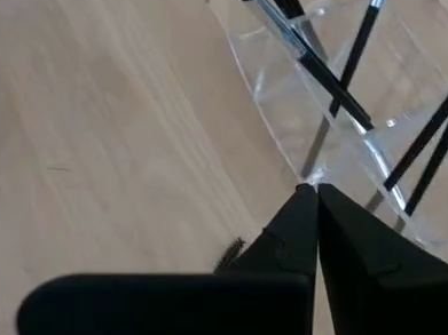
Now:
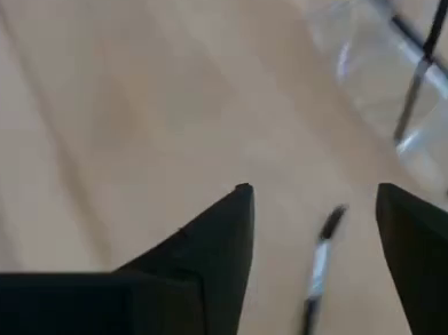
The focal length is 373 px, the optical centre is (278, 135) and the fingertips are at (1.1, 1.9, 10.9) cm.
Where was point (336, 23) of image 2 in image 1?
[252, 49]
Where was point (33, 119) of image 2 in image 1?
out of view
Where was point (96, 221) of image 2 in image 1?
out of view
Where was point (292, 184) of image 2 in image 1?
[192, 210]
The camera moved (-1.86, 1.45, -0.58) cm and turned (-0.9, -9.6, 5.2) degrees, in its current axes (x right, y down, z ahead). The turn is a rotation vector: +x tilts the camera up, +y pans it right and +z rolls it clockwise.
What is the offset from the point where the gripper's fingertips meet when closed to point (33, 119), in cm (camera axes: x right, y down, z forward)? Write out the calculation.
Match in image 1: out of view, so can't triangulate
Depth by eye ≈ 24.4 cm
Right of the camera ≈ -16.2 cm
Down from the camera ≈ -1.1 cm
From the fingertips = (right, down, depth) − fingertips = (-16.2, -1.1, 24.4) − (1.1, 1.9, 10.9) = (-17.3, -3.0, 13.5) cm
Would closing now pinch that exact spot? no
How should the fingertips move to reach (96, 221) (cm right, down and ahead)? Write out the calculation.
Match in image 1: out of view, so can't triangulate
Depth by eye ≈ 21.8 cm
Right of the camera = (x − centre x) × depth ÷ focal length = (96 − 278) × 21.8 ÷ 373 = -10.6 cm
Down from the camera = (y − centre y) × depth ÷ focal length = (221 − 135) × 21.8 ÷ 373 = 5.0 cm
From the fingertips = (right, down, depth) − fingertips = (-10.6, 5.0, 21.8) − (1.1, 1.9, 10.9) = (-11.7, 3.1, 10.9) cm
Would closing now pinch that exact spot? no
